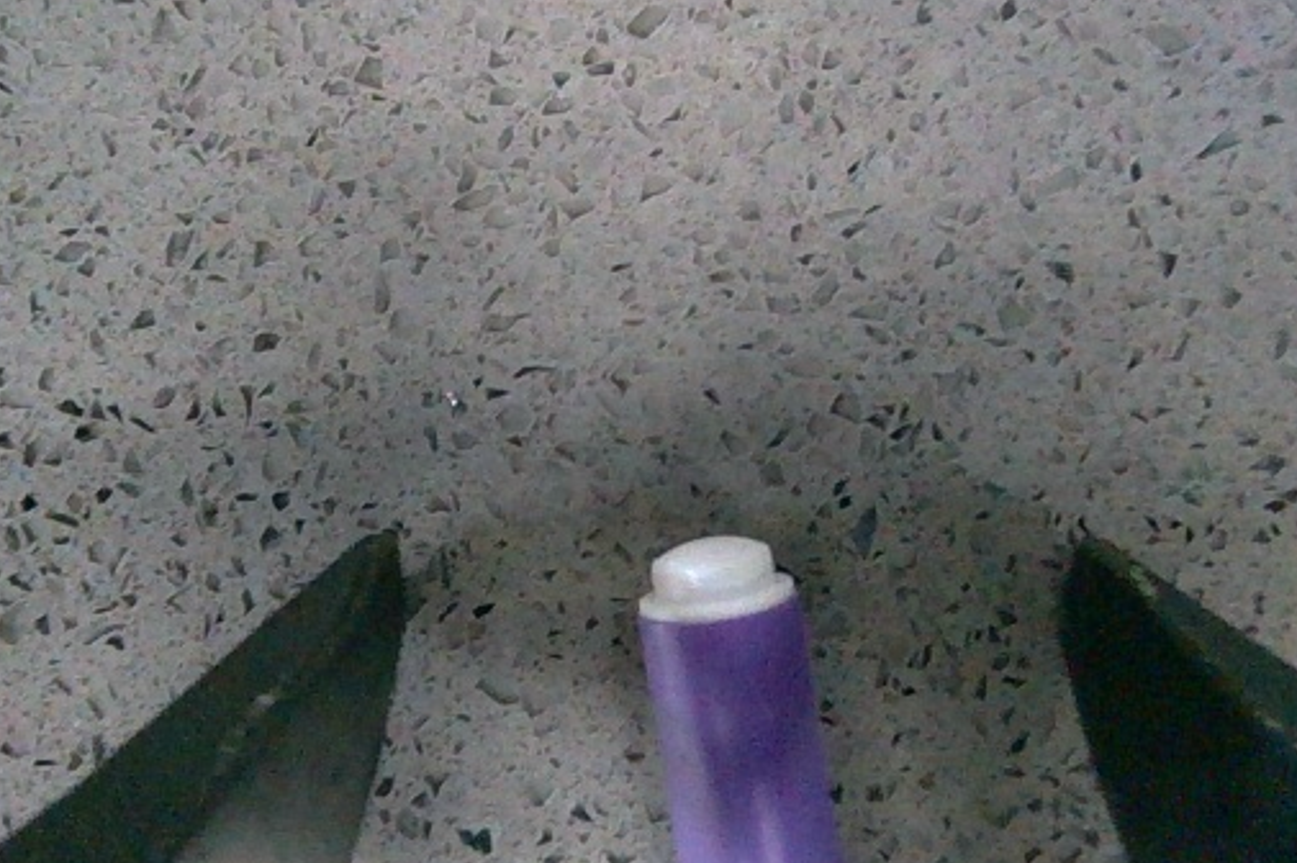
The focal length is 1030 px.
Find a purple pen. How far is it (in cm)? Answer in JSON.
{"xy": [720, 617], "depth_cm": 9.2}
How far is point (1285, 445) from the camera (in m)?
0.103
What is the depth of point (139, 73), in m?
0.112
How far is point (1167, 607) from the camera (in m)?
0.088
